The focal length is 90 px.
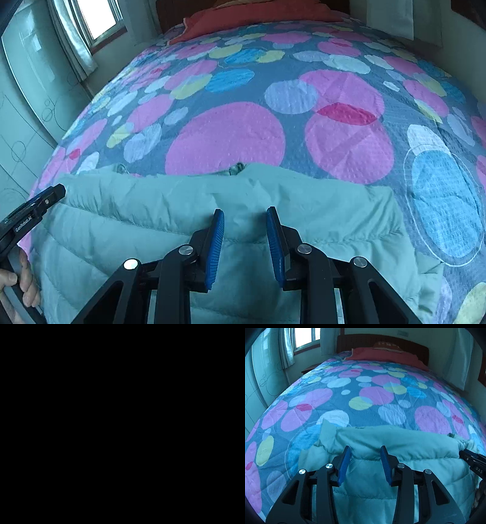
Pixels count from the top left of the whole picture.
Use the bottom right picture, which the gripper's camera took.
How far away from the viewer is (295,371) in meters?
1.263

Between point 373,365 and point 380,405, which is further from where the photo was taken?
point 373,365

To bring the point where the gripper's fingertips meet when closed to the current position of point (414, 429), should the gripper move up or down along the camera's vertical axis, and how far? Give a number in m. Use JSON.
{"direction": "up", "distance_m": 0.025}

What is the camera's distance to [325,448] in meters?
0.139

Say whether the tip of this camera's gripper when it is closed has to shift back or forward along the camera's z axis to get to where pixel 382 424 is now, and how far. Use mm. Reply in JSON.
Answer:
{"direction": "forward", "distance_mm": 86}

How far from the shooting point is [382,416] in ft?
0.763

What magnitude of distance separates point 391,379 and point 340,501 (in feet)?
1.615

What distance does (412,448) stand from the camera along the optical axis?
0.427 feet

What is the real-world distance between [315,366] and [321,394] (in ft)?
4.367

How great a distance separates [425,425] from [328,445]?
24.0cm

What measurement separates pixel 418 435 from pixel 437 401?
29.9 centimetres

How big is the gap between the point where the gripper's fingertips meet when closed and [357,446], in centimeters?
1.4

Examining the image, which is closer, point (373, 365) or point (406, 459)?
point (406, 459)

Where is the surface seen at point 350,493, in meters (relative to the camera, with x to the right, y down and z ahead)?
(-0.021, 0.093, 0.103)

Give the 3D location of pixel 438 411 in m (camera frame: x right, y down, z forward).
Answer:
(0.271, -0.051, 0.263)

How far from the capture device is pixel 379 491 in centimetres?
10.3

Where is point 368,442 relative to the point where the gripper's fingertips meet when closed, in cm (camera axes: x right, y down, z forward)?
(0.4, -1.0, 0.8)

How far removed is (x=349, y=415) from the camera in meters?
0.231

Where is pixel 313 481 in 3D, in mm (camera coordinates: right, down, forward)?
(-45, 49, 61)

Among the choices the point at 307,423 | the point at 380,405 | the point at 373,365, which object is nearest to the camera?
the point at 307,423

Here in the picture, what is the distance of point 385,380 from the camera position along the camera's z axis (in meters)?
0.397

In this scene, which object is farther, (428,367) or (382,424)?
(428,367)

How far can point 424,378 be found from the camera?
52.0 centimetres

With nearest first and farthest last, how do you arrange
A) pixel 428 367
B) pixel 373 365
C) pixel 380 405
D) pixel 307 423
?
pixel 307 423, pixel 380 405, pixel 373 365, pixel 428 367

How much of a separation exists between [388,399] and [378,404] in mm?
50

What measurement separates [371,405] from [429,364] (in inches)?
63.74

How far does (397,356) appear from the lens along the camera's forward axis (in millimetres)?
784
